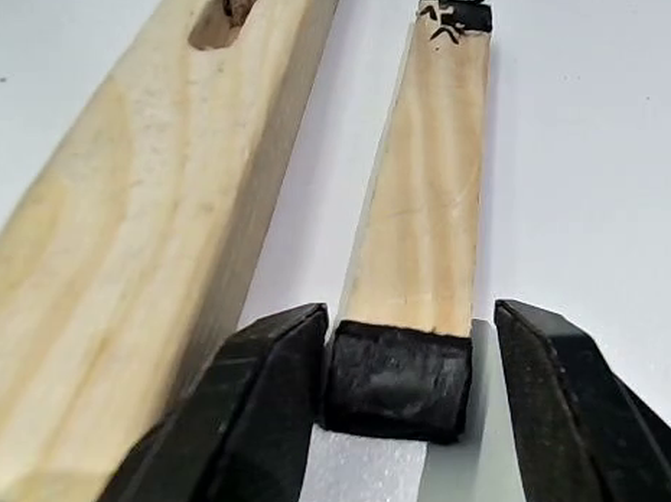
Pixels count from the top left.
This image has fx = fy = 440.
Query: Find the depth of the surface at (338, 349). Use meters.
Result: 0.088 meters.
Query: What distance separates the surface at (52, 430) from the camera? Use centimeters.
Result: 7.3 centimeters.
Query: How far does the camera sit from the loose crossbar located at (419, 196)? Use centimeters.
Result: 10.6 centimeters.
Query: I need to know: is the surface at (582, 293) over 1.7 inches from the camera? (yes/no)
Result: Yes.
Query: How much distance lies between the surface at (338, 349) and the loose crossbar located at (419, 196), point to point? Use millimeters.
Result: 43 millimeters.
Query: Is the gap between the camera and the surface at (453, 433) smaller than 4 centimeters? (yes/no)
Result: No.
